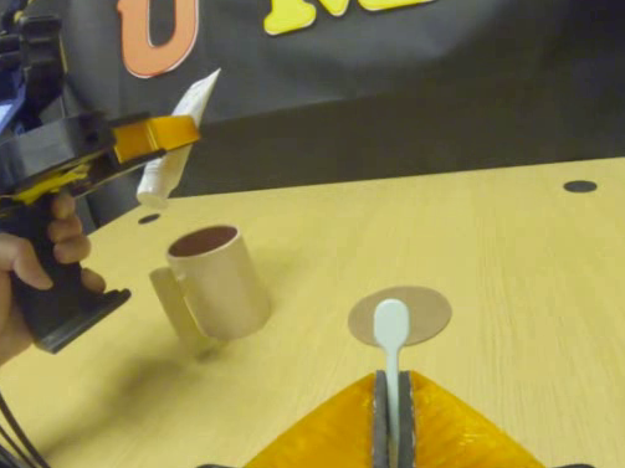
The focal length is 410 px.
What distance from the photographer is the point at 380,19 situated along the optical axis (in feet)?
2.002

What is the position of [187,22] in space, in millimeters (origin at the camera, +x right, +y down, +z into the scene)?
(-332, -548, 795)

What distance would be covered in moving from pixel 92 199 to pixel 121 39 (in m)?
0.559

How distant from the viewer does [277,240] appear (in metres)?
0.566

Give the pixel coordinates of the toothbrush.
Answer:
(390,349)

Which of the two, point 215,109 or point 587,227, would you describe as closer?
point 587,227

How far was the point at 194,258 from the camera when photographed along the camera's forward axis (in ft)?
0.992

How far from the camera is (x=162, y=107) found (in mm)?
907

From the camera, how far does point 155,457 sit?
0.219 meters

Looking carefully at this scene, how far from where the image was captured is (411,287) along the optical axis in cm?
36.5

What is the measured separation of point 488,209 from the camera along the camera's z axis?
1.632 ft

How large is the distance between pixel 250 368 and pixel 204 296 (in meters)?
0.075

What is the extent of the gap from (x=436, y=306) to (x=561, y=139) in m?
0.477

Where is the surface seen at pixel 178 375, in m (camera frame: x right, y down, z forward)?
(-0.120, 0.137, 0.309)

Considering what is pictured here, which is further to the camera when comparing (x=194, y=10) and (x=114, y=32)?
(x=114, y=32)

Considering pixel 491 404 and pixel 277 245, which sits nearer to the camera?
pixel 491 404

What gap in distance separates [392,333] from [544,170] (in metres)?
0.586

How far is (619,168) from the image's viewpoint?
20.05 inches
